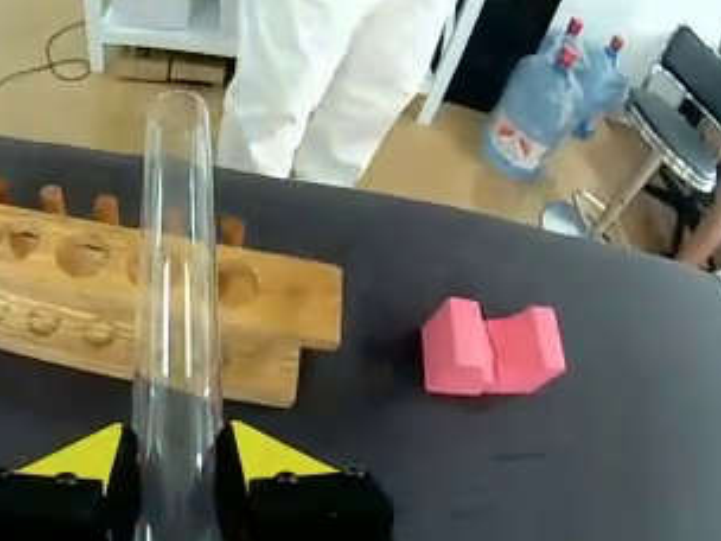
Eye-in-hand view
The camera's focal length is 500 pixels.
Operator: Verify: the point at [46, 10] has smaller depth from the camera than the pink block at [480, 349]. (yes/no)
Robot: No.
